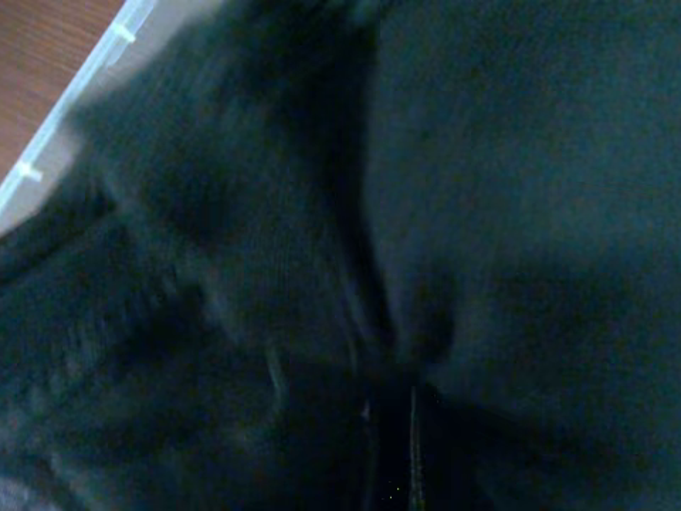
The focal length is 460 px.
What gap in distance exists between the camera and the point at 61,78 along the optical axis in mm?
348

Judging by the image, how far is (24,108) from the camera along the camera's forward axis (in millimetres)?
351

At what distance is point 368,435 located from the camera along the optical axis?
7.6 cm

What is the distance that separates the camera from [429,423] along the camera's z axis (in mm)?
78

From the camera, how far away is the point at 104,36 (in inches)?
13.51

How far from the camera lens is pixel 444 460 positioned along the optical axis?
6.8cm
